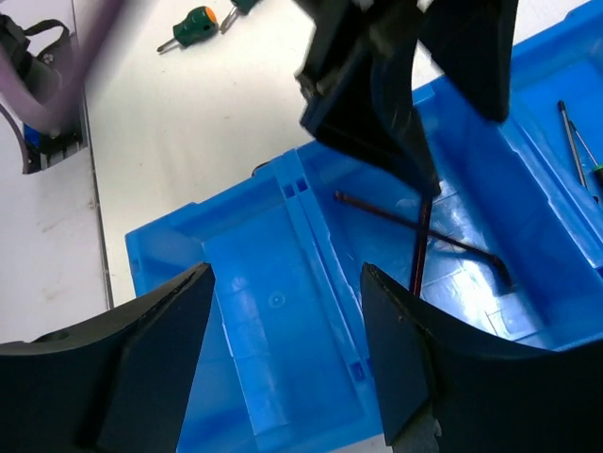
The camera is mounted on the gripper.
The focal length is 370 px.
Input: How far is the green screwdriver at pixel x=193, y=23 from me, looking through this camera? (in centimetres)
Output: 48
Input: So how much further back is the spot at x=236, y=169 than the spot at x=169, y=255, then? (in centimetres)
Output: 9
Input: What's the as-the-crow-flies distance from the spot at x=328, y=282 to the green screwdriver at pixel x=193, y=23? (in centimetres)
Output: 42
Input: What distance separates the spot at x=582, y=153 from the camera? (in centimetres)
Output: 32
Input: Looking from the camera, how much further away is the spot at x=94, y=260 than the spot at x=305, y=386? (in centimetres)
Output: 12
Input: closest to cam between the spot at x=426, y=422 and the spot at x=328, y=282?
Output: spot at x=426, y=422
